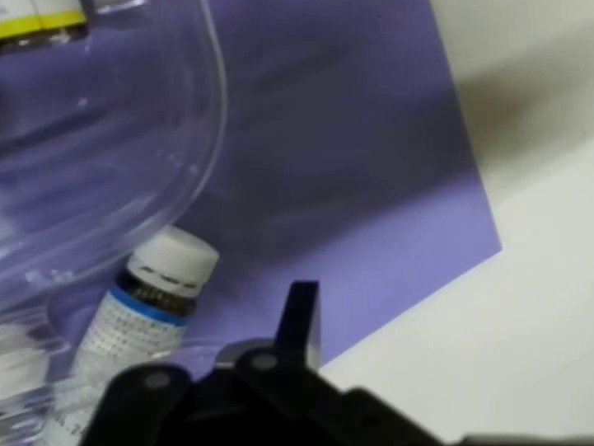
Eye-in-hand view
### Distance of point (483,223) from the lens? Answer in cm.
22.8

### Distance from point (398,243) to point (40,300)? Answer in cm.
11.5

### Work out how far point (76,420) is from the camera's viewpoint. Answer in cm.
16.8

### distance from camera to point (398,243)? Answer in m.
0.217

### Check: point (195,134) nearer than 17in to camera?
yes

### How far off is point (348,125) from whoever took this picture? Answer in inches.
7.8

